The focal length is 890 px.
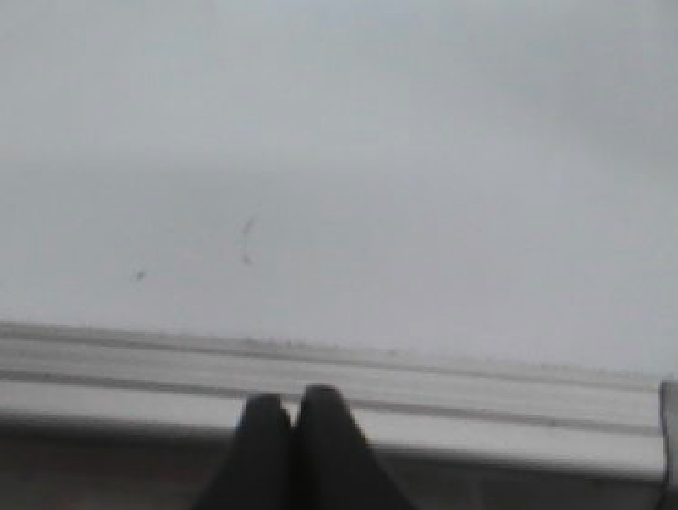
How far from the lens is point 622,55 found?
20.8 cm

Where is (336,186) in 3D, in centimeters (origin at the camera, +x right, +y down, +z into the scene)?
(-0.1, -1.6, 20.4)

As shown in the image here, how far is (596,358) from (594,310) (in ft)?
0.03

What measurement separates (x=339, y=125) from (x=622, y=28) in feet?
0.23

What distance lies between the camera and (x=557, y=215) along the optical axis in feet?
0.68

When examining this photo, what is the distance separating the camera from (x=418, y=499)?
22.0 cm

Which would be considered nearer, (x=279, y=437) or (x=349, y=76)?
(x=279, y=437)

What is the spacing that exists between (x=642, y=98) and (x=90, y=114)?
126mm

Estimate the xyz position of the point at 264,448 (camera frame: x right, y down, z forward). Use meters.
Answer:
(-0.008, 0.021, 0.097)

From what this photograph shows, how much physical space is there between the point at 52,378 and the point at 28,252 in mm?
30

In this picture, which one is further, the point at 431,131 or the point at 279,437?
the point at 431,131

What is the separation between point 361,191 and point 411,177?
1.2 cm

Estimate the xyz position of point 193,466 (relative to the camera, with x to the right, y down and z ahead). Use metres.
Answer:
(-0.034, 0.049, 0.209)

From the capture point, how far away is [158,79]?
20.4cm

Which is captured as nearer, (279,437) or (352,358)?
(279,437)

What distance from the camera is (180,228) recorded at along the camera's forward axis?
0.663 ft

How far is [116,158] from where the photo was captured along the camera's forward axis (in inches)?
7.95

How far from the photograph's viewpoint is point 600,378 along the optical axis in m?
0.20

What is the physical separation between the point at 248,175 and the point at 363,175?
26 millimetres

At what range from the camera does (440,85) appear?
0.678 ft

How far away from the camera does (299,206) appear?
20.3 centimetres
